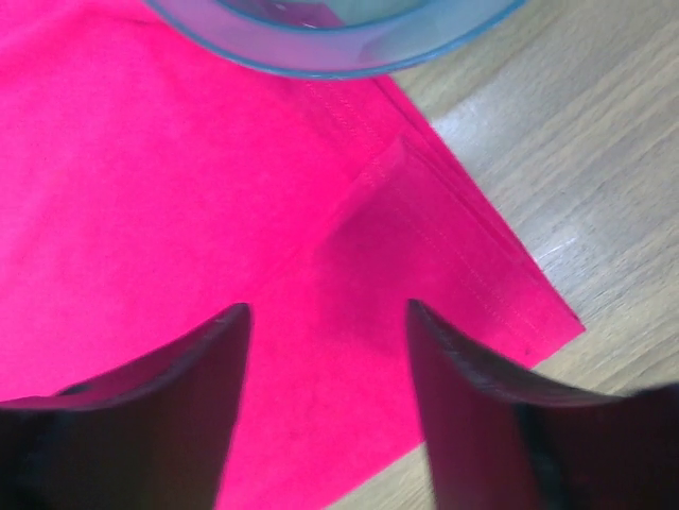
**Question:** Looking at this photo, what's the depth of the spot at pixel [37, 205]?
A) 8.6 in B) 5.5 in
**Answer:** A

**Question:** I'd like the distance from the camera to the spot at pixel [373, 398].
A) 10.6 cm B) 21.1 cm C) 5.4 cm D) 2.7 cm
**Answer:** B

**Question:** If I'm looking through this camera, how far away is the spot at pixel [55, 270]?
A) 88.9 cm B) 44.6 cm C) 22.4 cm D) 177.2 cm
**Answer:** C

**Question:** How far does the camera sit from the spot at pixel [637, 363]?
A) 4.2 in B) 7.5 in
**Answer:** B

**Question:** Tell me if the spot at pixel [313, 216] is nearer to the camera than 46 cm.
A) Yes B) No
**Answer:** A

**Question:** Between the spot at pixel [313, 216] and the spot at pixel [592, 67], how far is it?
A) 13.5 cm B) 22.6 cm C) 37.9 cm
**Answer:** A

